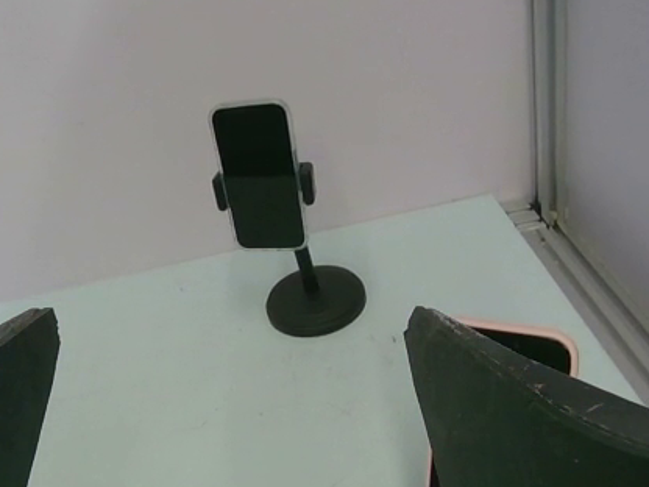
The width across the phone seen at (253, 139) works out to 2.7 inches.
